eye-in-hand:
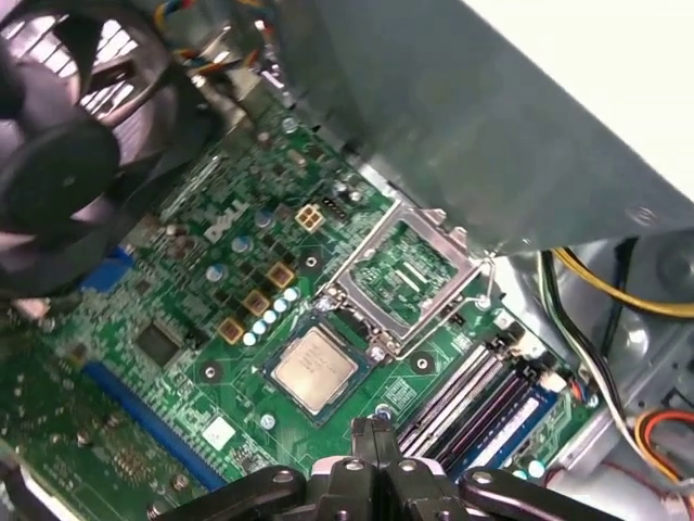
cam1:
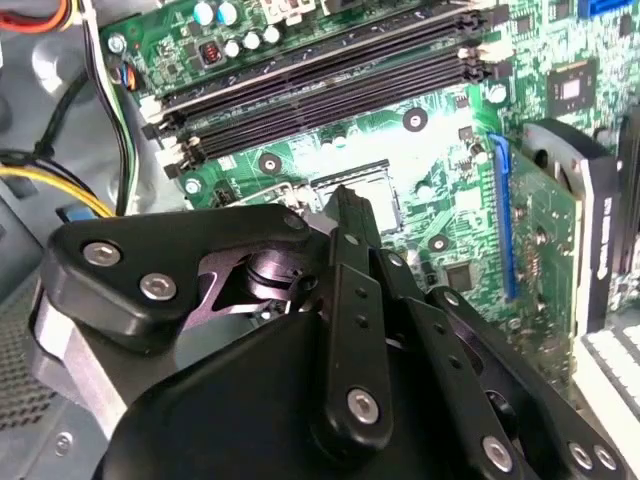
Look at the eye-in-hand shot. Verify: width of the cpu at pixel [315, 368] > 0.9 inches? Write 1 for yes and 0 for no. 1
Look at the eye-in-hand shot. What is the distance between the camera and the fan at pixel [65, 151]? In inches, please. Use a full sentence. In camera coordinates, the fan at pixel [65, 151] has a depth of 4.5 inches.
